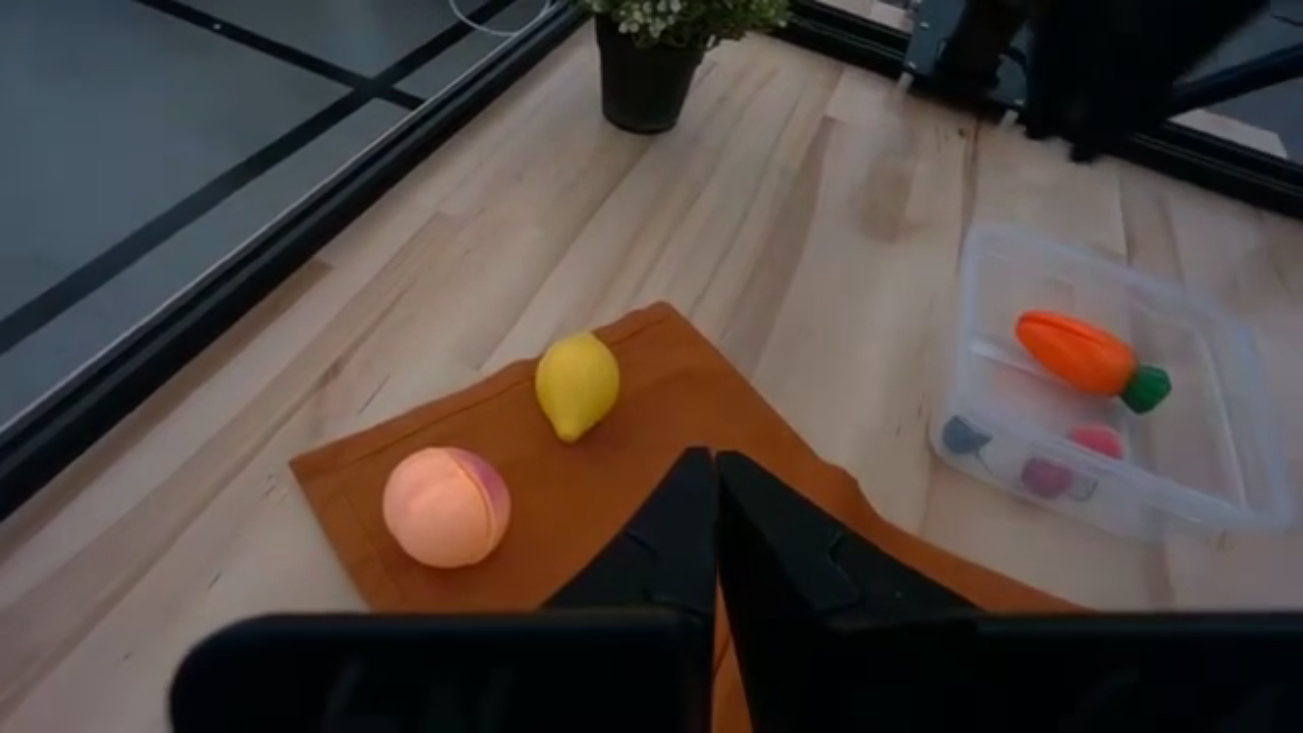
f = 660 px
Hey, can you tell me if the lemon is narrower than 2 centimetres? -> no
In the wrist camera image, does the cloth at (689, 406) need to be moved right or left to be at the carrot? -> right
Would the robot find the carrot too wide for its fingers, which open to 9.1 centimetres? -> no
To reach the carrot, does the lemon need to go left or right, judging by the image? -> right
